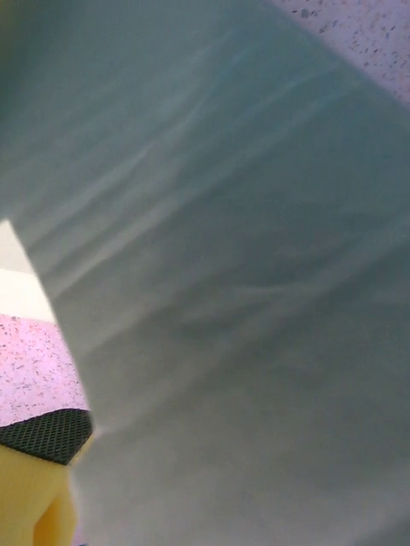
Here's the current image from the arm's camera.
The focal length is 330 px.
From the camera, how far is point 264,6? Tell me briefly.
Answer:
18.4 cm or so.
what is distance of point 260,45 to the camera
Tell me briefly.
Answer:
Somewhere near 19.2 cm.
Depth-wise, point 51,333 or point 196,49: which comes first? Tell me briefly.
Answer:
Point 196,49, I think.
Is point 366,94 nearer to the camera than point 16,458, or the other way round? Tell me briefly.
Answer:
Point 16,458, by the look of it.
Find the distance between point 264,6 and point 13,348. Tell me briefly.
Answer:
Approximately 29.5 cm.
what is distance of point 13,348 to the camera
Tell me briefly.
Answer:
About 26.8 cm.
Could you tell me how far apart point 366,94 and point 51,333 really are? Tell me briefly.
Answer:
29.2 cm
